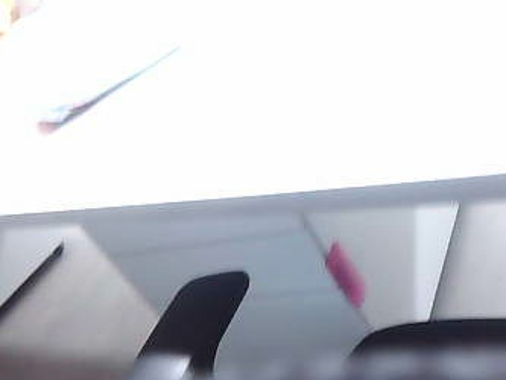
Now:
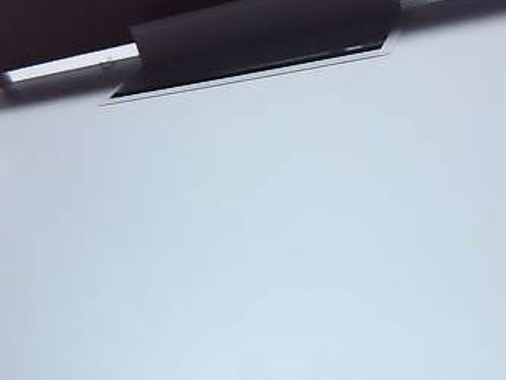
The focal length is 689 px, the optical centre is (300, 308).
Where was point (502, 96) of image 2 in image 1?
out of view
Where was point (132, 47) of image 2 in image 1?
out of view
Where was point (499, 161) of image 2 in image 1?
out of view
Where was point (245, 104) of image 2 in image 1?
out of view
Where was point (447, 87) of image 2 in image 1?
out of view
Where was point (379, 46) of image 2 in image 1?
out of view
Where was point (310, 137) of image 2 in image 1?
out of view
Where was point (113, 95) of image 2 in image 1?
out of view
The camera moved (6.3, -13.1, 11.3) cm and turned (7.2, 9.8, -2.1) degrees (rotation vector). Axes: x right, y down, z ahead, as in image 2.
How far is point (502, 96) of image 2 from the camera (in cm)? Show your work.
Match in image 1: out of view, so can't triangulate
Estimated depth: about 58.3 cm
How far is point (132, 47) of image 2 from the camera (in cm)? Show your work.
Match in image 1: out of view, so can't triangulate
Estimated depth: about 99.0 cm
